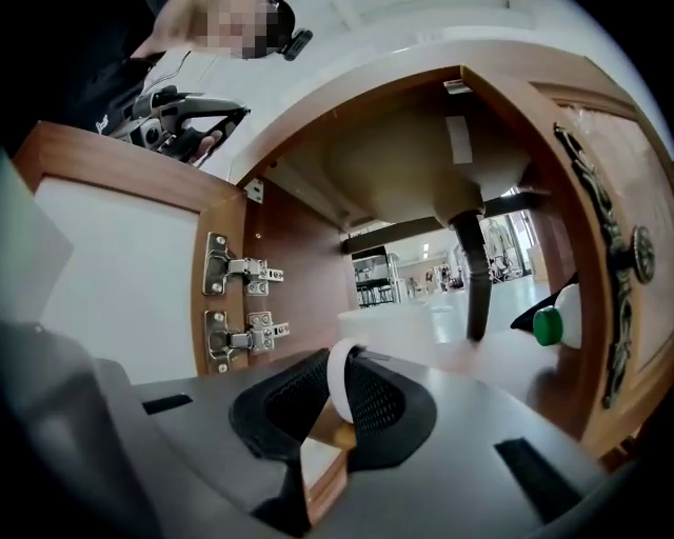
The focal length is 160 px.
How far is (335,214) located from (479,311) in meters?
0.423

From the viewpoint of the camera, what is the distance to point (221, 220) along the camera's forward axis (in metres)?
0.164

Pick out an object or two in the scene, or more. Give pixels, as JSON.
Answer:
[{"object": "green-capped white bottle", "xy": [547, 324]}]

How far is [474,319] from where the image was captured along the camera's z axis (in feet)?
0.729

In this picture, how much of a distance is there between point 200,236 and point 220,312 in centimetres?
8.6

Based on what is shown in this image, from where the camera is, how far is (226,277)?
16.2cm

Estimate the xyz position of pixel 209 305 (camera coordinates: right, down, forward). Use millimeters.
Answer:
(-135, 36, 138)

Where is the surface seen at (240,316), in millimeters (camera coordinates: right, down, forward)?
(-116, 53, 169)

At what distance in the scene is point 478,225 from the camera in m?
0.204

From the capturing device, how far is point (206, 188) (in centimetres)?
14.8

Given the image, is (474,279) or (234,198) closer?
(234,198)

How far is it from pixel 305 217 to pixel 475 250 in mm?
355

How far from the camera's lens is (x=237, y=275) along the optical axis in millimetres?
174

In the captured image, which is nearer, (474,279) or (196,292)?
(196,292)

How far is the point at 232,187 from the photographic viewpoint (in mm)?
178

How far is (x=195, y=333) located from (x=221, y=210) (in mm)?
145

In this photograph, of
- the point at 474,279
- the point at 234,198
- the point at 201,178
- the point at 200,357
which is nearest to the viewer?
the point at 200,357

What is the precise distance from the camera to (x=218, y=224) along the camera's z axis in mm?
159
